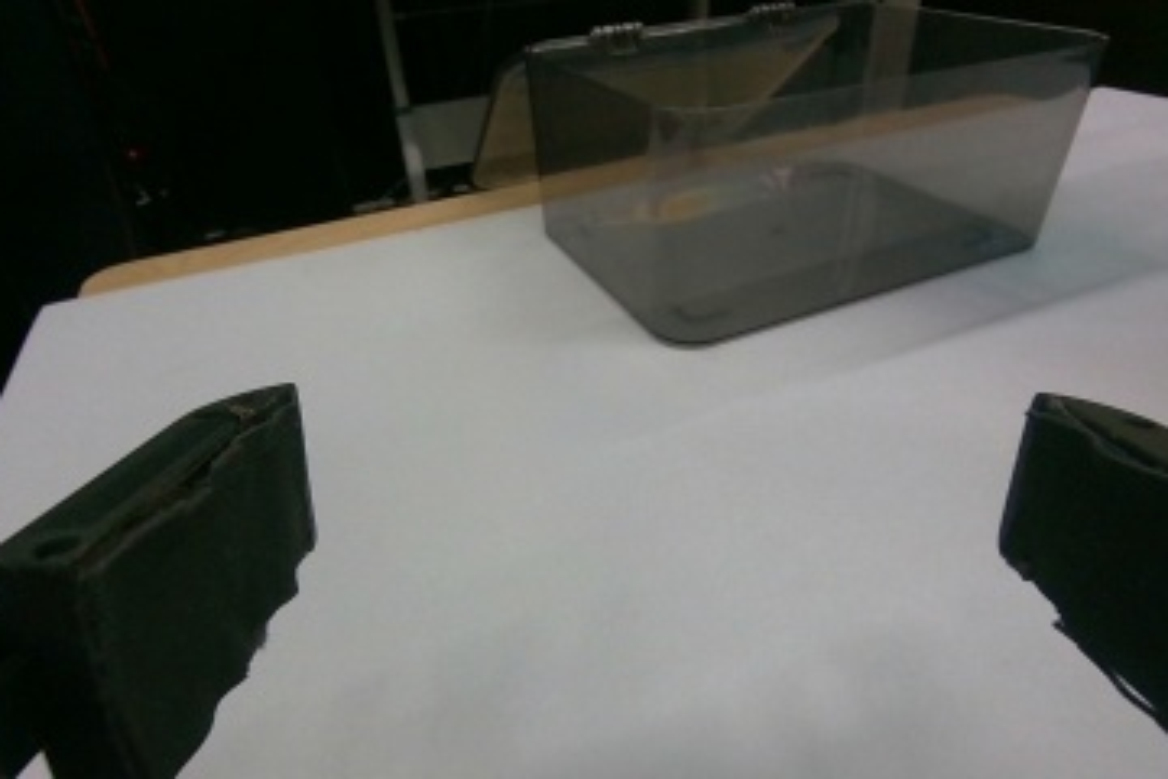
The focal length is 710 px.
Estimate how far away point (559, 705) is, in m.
0.175
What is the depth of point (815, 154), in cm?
27.3
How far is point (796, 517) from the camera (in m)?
0.222
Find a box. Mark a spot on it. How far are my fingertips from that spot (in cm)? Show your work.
Where the fingertips would meet: pixel (650, 436), depth ≈ 11.4 cm
Box: pixel (803, 154), depth ≈ 27.1 cm
Forward = object depth − fingertip depth = 27.1 − 11.4 = 15.7 cm
Right of the fingertips ≈ 7.2 cm
Down from the fingertips ≈ -9.8 cm
Distance = √(forward² + right² + down²) = √(15.7² + 7.2² + (-9.8)²) = 19.9 cm
